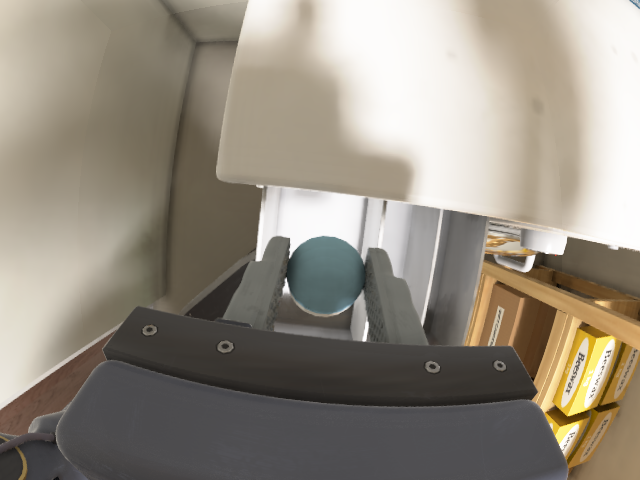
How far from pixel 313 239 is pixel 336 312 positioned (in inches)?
1.52

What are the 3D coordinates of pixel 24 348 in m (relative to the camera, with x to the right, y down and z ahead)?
(-0.581, 0.213, 0.381)

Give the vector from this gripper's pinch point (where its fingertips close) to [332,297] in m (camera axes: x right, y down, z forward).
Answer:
(0.002, 0.018, -0.016)

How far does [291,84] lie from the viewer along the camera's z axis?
0.172 metres

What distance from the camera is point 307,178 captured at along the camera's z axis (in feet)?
0.586

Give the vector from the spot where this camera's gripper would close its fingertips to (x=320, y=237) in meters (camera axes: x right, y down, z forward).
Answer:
(-0.004, -0.011, -0.006)

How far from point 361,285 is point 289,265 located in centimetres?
3.7

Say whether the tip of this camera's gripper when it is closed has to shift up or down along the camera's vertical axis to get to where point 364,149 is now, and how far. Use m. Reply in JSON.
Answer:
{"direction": "up", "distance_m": 0.063}

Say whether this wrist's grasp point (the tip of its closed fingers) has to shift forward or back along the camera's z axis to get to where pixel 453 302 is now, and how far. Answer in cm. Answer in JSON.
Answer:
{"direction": "forward", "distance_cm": 9.4}

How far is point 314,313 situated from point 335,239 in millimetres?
39

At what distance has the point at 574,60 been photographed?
0.164 metres

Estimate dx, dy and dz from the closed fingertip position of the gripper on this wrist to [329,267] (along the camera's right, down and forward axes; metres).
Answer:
(0.001, 0.004, -0.011)

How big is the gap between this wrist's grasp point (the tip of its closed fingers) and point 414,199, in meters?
0.066

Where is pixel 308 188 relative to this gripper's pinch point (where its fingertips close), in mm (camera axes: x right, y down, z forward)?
(-11, -41, 19)

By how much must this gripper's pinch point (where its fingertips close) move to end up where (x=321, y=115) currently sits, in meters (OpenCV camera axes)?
(-0.003, -0.084, 0.011)

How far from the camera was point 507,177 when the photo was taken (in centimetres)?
17.8

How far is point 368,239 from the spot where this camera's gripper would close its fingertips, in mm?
106

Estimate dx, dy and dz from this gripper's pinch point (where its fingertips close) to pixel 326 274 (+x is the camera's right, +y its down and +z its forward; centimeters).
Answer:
(-0.1, 0.7, -1.2)

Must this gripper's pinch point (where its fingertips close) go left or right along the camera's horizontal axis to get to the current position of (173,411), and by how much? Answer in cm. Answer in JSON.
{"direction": "left", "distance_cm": 3.2}

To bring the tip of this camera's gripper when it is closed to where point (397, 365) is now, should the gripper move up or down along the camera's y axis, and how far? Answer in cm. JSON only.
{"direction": "down", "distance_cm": 2.0}
